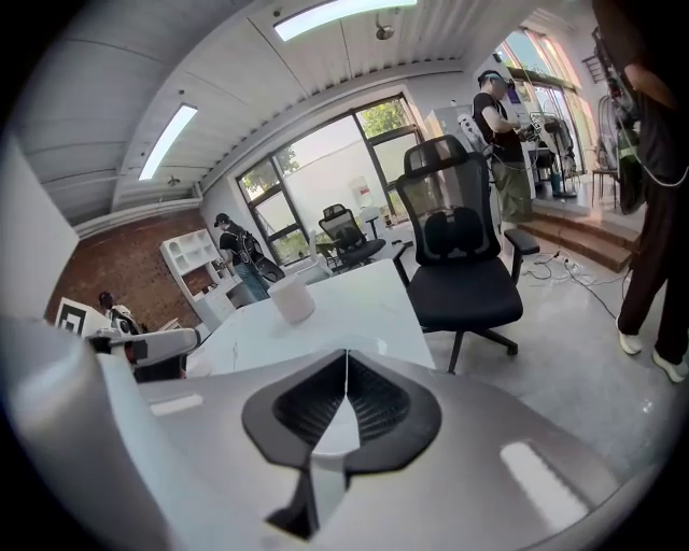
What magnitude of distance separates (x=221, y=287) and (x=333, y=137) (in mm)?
3303

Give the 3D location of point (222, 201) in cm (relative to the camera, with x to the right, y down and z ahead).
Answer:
(-254.6, -142.4, 266.5)

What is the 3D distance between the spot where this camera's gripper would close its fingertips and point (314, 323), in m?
0.242

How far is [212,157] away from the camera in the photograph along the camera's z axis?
2019mm

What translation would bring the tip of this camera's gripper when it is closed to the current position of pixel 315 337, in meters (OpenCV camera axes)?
(-0.053, 0.070, 0.182)

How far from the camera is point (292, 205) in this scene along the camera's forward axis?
288.0 cm

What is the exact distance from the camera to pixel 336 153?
8.073 ft

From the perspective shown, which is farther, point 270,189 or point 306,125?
point 270,189

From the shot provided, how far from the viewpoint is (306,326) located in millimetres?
332

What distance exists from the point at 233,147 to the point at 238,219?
4.429 ft

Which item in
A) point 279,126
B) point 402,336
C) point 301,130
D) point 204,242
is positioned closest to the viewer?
point 402,336

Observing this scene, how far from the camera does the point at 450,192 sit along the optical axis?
2.414ft

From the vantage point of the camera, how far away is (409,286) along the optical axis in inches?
32.08

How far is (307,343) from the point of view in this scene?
0.279 m

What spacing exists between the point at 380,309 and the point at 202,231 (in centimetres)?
387.9

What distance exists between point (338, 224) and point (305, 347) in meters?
2.071

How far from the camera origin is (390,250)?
2398mm

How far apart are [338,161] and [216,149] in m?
2.142

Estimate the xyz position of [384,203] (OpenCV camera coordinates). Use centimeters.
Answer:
(64.4, -118.2, 266.6)

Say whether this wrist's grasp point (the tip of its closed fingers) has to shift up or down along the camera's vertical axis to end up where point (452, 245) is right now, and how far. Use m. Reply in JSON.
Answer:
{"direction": "up", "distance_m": 0.203}

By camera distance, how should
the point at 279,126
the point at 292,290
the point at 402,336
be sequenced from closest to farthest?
the point at 402,336
the point at 292,290
the point at 279,126

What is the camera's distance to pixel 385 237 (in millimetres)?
2331

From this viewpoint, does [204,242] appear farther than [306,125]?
Yes

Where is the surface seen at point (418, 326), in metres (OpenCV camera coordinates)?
(0.102, 0.079, 0.218)

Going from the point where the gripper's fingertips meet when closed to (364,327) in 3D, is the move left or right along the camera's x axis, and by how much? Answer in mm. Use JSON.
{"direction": "right", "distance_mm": 35}

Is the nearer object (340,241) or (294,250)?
(340,241)

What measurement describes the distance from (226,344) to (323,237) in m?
2.805
